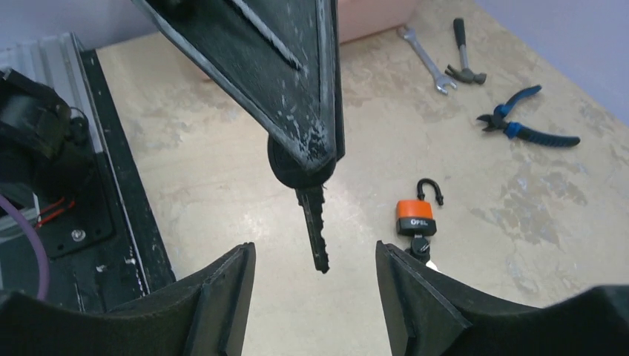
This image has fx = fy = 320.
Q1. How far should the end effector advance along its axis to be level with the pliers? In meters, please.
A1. 0.299

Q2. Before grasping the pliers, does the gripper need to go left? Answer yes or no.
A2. no

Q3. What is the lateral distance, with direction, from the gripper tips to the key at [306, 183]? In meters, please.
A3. 0.003 to the left

